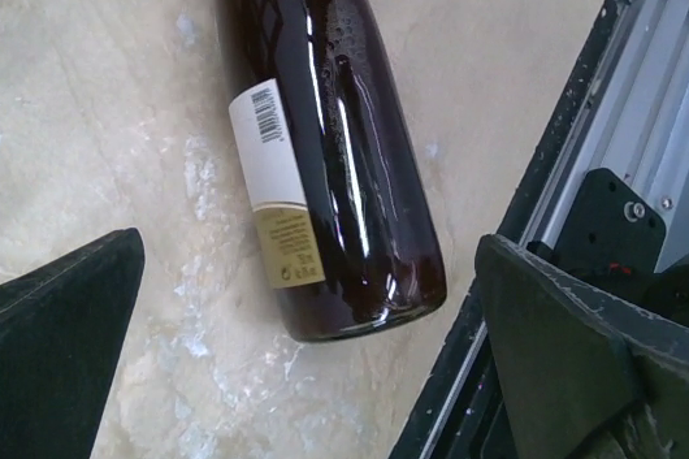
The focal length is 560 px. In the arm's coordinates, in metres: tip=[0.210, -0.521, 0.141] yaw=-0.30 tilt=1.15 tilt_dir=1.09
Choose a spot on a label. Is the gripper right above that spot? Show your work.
Label: at (265, 148)
Where the gripper would land: (214, 271)
Error right in the picture ≈ 0.007 m
Error up in the picture ≈ 0.045 m
Picture right, in the arm's axes = (cos(yaw), sin(yaw)) = (cos(-0.30), sin(-0.30)) = (0.955, -0.296)
Picture up, in the arm's axes = (-sin(yaw), cos(yaw)) = (0.296, 0.955)
Move = error right × picture right + error up × picture up = 0.007 × (0.955, -0.296) + 0.045 × (0.296, 0.955) = (0.020, 0.041) m
Target = tip + move = (0.210, -0.521) + (0.020, 0.041) = (0.230, -0.480) m
Length of the move = √(0.020² + 0.041²) = 0.046 m
Lined up (within 0.02 m)? 0.046 ≥ 0.02, so no
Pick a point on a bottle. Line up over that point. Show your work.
Bottle: at (350, 245)
Where the gripper would land: (214, 271)
Error right in the picture ≈ 0.037 m
Error up in the picture ≈ 0.007 m
Picture right, in the arm's axes = (cos(yaw), sin(yaw)) = (cos(-0.30), sin(-0.30)) = (0.955, -0.296)
Picture up, in the arm's axes = (-sin(yaw), cos(yaw)) = (0.296, 0.955)
Move = error right × picture right + error up × picture up = 0.037 × (0.955, -0.296) + 0.007 × (0.296, 0.955) = (0.037, -0.004) m
Target = tip + move = (0.210, -0.521) + (0.037, -0.004) = (0.247, -0.525) m
Length of the move = √(0.037² + (-0.004)²) = 0.037 m
Lined up before moving (within 0.02 m)? 0.037 ≥ 0.02, so no
